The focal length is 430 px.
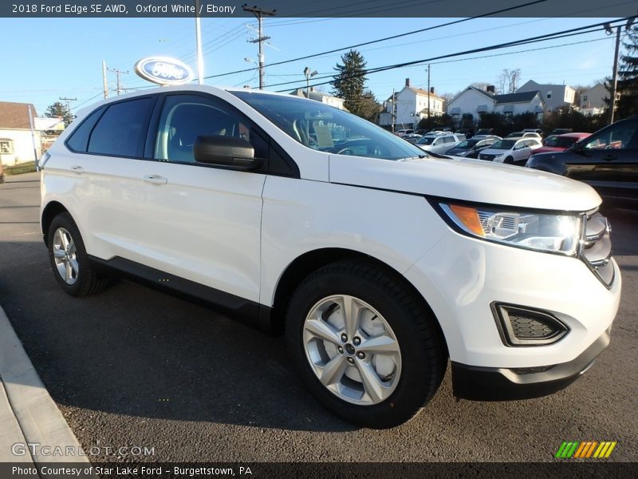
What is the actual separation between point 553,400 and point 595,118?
49.8 m

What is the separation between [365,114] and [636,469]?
70.4 metres

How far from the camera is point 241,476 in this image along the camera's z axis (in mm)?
1946

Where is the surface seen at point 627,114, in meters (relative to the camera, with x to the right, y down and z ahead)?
(27.14, -10.99, 37.78)

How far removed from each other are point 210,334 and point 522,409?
2.17 meters

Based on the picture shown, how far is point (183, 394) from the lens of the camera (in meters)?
2.54

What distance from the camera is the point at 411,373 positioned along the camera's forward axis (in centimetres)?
194

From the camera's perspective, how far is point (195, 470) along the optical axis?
1985 millimetres

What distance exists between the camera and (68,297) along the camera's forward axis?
4.10 metres

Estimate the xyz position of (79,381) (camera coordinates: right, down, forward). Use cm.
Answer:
(-150, 89, 269)

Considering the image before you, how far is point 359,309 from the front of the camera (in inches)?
82.7

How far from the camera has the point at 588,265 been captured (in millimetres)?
1899

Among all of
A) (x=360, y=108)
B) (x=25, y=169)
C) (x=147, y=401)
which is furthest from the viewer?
(x=360, y=108)

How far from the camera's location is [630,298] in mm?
3947

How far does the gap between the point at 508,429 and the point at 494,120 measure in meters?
56.5

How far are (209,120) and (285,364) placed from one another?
171cm

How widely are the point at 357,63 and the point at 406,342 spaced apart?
259 feet

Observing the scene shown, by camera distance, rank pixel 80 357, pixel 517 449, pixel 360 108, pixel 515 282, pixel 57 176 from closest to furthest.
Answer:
pixel 515 282 → pixel 517 449 → pixel 80 357 → pixel 57 176 → pixel 360 108

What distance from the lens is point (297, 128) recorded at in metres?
2.59

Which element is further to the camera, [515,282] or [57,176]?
[57,176]

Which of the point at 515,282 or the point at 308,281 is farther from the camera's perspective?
the point at 308,281

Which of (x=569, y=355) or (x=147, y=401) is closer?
(x=569, y=355)

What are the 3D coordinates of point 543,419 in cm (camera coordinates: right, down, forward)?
(121, 97, 231)
